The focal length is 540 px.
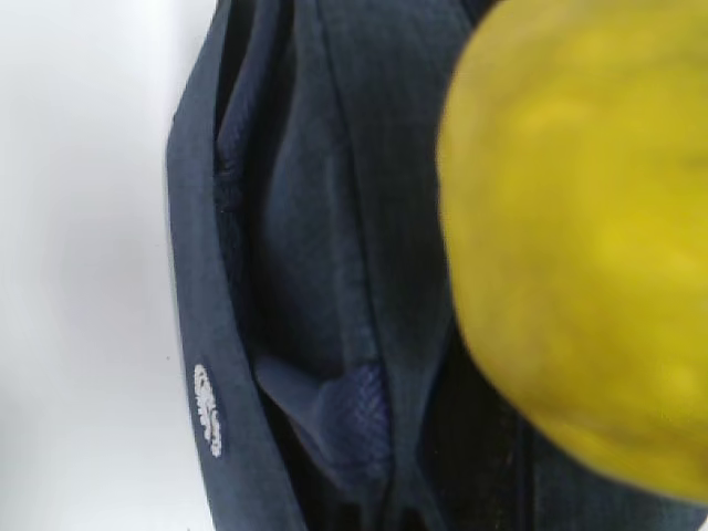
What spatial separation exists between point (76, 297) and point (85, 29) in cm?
15.8

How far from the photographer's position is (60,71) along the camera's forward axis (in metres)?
0.320

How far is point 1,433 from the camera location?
11.65 inches

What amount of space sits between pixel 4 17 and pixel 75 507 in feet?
0.927

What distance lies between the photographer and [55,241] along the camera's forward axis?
310 mm

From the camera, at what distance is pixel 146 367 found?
309 millimetres

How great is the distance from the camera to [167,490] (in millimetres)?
304

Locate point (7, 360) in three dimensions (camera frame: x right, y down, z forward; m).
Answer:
(-0.192, 0.060, 0.300)

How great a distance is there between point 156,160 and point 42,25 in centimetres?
10.3

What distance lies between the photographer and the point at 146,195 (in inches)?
12.54

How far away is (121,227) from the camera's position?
1.034 feet

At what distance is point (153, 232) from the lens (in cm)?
31.7

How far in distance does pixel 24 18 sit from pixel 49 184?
10.1 centimetres

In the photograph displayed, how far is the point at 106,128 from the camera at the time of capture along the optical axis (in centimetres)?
32.0

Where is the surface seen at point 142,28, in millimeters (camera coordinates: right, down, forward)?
(-129, -134, 329)

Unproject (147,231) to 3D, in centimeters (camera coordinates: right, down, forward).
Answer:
(-12.2, -1.1, 31.7)

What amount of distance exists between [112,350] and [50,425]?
5.0 centimetres

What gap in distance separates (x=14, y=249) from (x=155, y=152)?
94 millimetres
